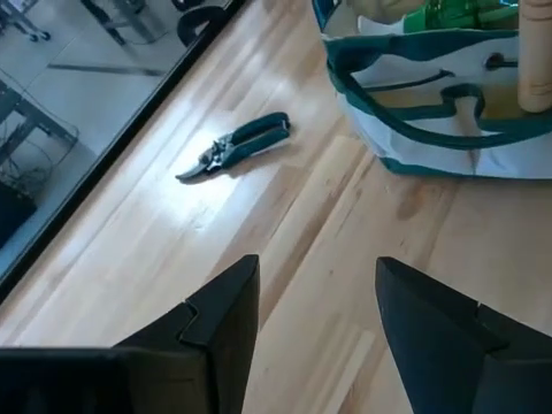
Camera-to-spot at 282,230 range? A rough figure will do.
Around 14 in.

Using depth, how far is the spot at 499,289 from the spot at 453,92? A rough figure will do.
Around 5 in.

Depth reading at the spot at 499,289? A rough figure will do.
Around 9 in.

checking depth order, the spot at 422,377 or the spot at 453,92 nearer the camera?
The spot at 422,377.

